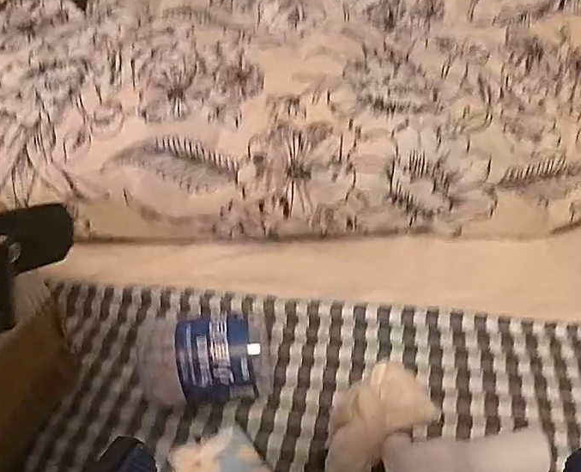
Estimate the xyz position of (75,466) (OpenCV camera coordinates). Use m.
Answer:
(-0.153, 0.152, 0.320)

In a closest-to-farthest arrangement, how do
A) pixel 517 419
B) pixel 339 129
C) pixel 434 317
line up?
1. pixel 517 419
2. pixel 434 317
3. pixel 339 129

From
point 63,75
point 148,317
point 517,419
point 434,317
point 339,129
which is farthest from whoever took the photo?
point 63,75

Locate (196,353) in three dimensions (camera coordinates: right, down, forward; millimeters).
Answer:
(-62, 74, 333)

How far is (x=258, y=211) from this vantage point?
47.8 cm

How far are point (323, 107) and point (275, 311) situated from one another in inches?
7.63

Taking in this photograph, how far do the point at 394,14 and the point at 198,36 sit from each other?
0.816 ft

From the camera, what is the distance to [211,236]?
0.504m

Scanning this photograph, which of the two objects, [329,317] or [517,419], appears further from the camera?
[329,317]

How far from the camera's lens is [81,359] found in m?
0.405

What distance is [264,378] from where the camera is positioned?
0.353m

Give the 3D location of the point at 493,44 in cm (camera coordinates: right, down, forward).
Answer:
(20.4, -20.5, 49.9)

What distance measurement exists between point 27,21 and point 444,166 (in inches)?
20.32

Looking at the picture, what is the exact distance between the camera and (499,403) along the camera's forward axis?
32.5 cm

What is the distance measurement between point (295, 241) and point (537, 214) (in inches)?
9.15

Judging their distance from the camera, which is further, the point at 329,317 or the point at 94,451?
the point at 329,317

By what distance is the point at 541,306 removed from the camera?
15.72 inches

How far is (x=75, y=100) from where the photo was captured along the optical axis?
1.650ft

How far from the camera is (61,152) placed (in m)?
0.494

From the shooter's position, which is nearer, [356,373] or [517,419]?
[517,419]

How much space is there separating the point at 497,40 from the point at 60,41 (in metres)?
0.471

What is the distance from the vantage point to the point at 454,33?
529 mm

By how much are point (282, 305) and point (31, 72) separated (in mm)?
373
